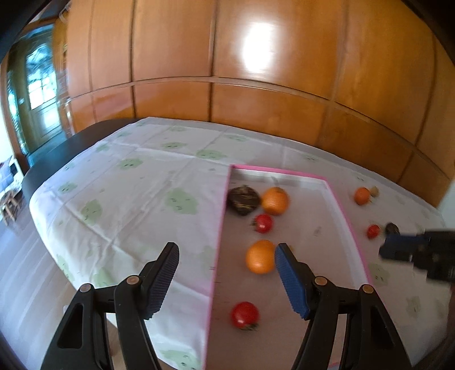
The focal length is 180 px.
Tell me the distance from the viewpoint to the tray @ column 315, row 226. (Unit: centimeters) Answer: Its depth is about 24 cm.
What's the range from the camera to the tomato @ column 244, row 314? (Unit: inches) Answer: Somewhere near 5 in.
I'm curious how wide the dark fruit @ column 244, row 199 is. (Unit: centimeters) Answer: 4 cm
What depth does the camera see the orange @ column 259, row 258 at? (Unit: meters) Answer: About 0.17 m.
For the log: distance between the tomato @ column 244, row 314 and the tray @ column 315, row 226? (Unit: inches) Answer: Just about 7 in.
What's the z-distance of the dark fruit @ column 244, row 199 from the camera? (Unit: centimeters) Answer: 24 cm, roughly.
